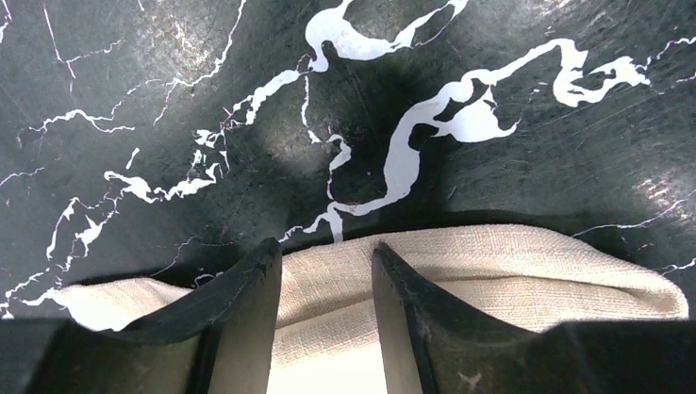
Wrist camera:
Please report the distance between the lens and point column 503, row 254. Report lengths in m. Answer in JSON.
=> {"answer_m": 0.134}
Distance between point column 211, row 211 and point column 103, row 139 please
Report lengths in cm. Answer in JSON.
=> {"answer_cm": 5.0}
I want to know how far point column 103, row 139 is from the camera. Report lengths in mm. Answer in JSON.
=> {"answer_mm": 153}
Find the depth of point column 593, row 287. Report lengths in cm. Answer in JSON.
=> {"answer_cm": 13.0}
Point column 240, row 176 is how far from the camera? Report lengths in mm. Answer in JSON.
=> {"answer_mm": 149}
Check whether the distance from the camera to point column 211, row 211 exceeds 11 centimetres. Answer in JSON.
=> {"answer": true}
